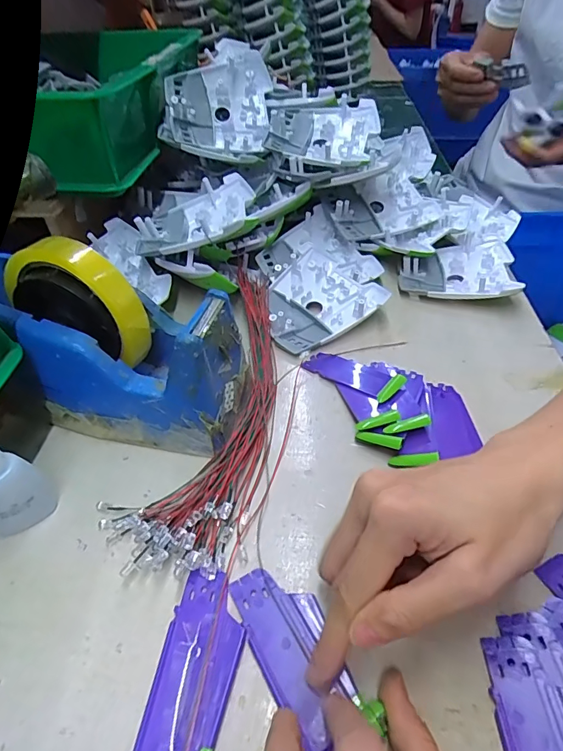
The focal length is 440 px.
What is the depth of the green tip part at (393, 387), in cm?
32.3
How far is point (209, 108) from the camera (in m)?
0.444
